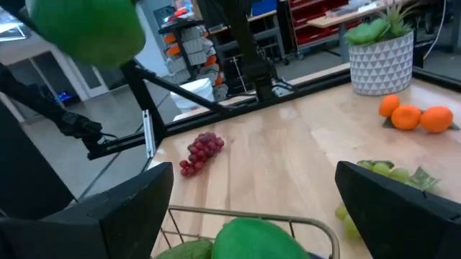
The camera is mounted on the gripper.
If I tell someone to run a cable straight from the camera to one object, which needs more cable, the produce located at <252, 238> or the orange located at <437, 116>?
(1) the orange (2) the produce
(1)
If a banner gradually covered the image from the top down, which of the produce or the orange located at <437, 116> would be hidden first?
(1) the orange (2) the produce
(1)
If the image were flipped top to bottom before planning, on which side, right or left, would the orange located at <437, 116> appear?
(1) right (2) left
(1)
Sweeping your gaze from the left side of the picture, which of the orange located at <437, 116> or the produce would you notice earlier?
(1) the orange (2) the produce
(2)
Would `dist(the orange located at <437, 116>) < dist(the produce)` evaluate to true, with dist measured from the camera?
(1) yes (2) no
(2)
